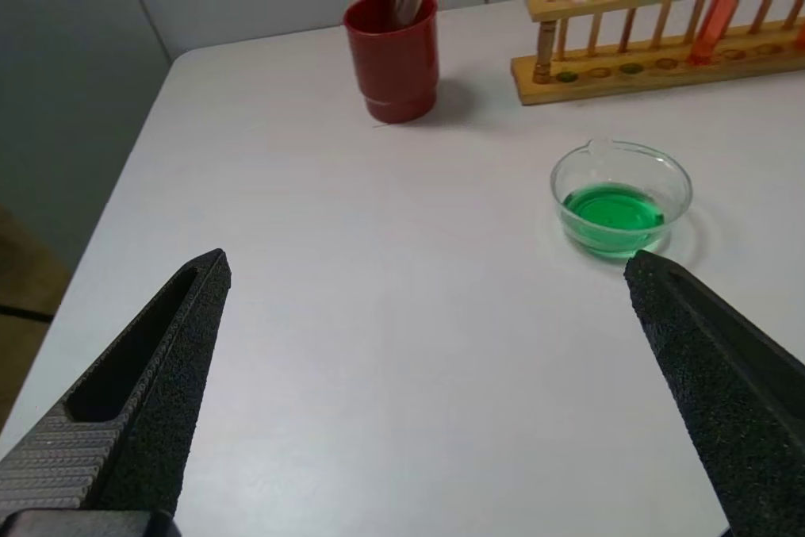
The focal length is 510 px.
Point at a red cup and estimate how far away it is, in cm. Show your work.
Location: (392, 50)
Opposite edges: (354, 62), (437, 59)
Span in the image = √((437 − 354)² + (62 − 59)²) = 83 px
Real span ≈ 7.3 cm
Depth = focal length × real span / span in the image = 510 × 7.3 / 83 = 44.9 cm
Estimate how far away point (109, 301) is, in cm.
39.7
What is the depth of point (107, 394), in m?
0.082
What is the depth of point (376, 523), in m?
0.272
